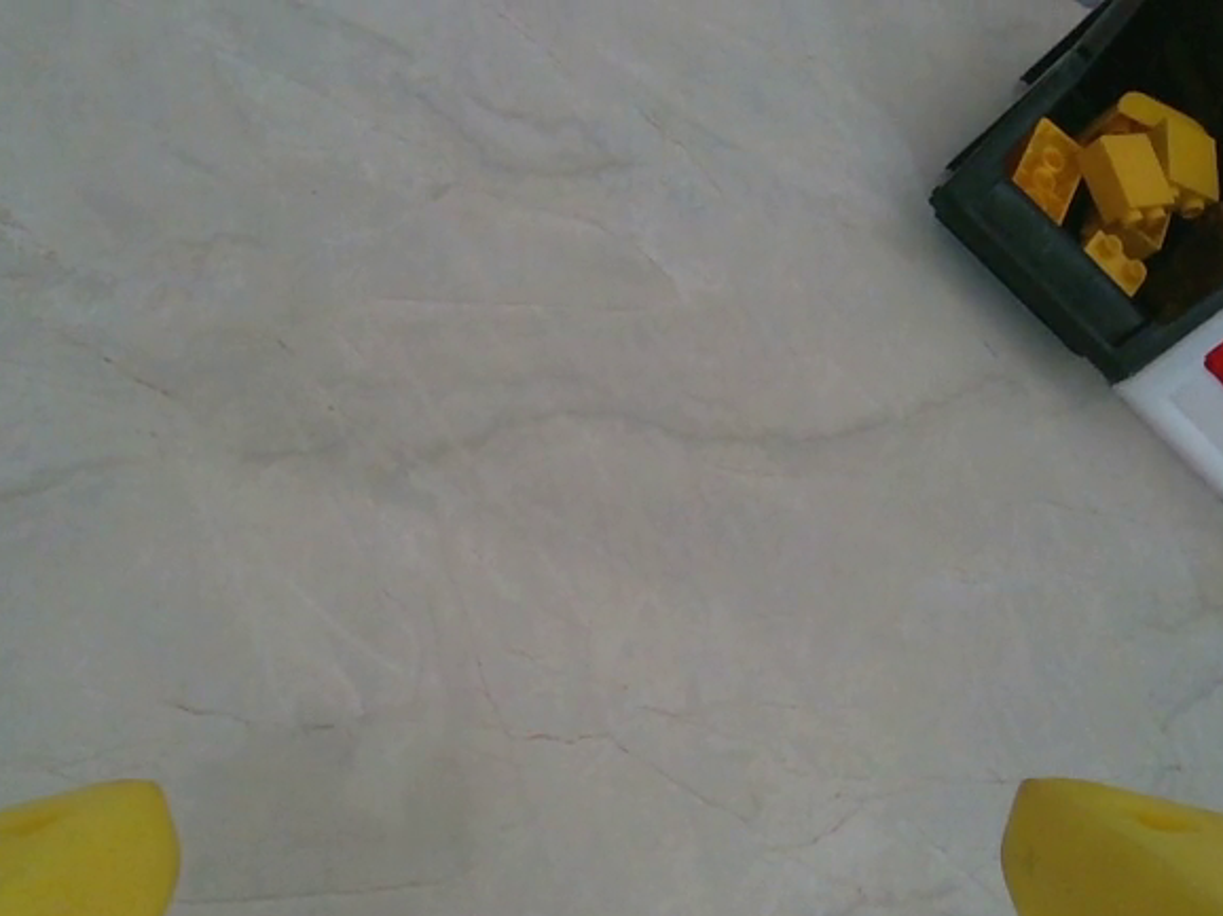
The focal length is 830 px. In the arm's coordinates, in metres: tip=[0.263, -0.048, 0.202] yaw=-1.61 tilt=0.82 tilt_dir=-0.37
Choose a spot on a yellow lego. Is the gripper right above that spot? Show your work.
Yellow lego: pixel (1048, 178)
Where the gripper would land: (393, 797)
Gap right in the image ≈ 0.284 m
Gap up in the image ≈ 0.274 m
Image right, in the arm's axes = (cos(yaw), sin(yaw)) = (cos(-1.61), sin(-1.61)) = (-0.039, -0.999)
Image up, in the arm's axes = (-sin(yaw), cos(yaw)) = (0.999, -0.039)
Move = gap right × image right + gap up × image up = 0.284 × (-0.039, -0.999) + 0.274 × (0.999, -0.039) = (0.263, -0.294) m
Target = tip + move = (0.263, -0.048) + (0.263, -0.294) = (0.526, -0.342) m
Distance to move = √(0.263² + (-0.294)²) = 0.394 m
Lined up (within 0.02 m)? 0.394 ≥ 0.02, so no
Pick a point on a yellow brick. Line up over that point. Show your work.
Yellow brick: pixel (1124, 174)
Where the gripper would land: (393, 797)
Gap right in the image ≈ 0.312 m
Gap up in the image ≈ 0.270 m
Image right, in the arm's axes = (cos(yaw), sin(yaw)) = (cos(-1.61), sin(-1.61)) = (-0.039, -0.999)
Image up, in the arm's axes = (-sin(yaw), cos(yaw)) = (0.999, -0.039)
Move = gap right × image right + gap up × image up = 0.312 × (-0.039, -0.999) + 0.270 × (0.999, -0.039) = (0.258, -0.322) m
Target = tip + move = (0.263, -0.048) + (0.258, -0.322) = (0.521, -0.370) m
Distance to move = √(0.258² + (-0.322)²) = 0.413 m
Lined up already (within 0.02 m)? 0.413 ≥ 0.02, so no
